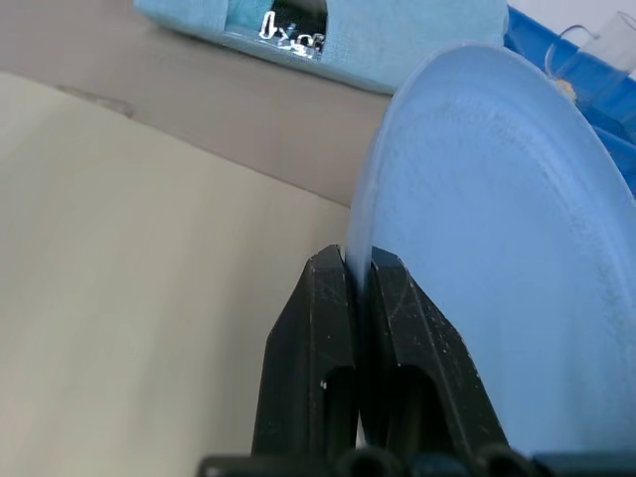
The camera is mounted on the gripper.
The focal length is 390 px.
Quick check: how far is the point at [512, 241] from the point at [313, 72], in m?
Approximately 0.237 m.

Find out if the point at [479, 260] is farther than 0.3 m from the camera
No.

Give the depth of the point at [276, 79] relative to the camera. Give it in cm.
Approximately 32.7 cm.

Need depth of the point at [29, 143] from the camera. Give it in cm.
Approximately 20.6 cm.

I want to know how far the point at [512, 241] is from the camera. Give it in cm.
Approximately 16.7 cm.

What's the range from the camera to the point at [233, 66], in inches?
Approximately 12.3 in.

